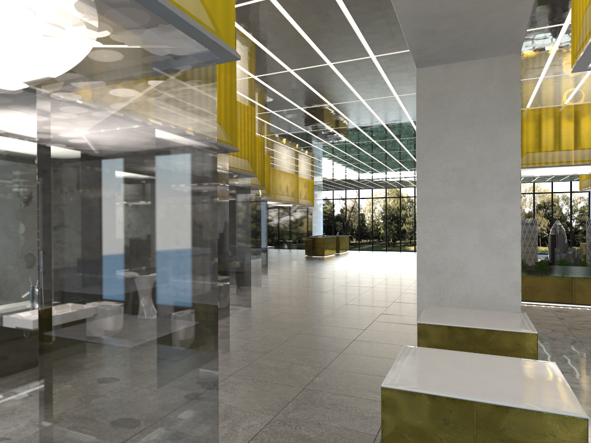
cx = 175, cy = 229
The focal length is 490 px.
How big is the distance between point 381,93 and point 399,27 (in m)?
4.51

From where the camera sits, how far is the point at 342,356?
909cm

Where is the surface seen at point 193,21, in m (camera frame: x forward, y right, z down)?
(3.54, 0.13, -1.49)

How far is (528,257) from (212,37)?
58.2 ft

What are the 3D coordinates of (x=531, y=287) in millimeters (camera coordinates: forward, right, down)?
(15041, 10865, 1789)

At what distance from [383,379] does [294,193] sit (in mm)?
25988

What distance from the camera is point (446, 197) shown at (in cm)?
900

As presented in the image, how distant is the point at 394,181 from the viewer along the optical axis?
129 ft

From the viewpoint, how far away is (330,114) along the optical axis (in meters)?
15.4

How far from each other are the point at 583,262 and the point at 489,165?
9.59m

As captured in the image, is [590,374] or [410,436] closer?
[410,436]

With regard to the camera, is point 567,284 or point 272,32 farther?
point 567,284

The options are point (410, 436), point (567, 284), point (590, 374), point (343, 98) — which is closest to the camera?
point (410, 436)

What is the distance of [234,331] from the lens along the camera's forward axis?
1131 centimetres

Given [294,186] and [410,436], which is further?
[294,186]

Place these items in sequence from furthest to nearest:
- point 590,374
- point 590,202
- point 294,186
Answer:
point 590,202, point 294,186, point 590,374

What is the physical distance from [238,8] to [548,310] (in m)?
12.7

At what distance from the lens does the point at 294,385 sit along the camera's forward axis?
294 inches

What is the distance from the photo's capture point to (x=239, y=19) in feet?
27.2

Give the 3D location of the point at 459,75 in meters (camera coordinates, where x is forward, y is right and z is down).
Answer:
(8.88, 5.11, -2.76)

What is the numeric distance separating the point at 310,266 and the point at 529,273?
14.4 metres

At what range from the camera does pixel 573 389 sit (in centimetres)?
727

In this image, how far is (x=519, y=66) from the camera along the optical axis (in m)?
8.41
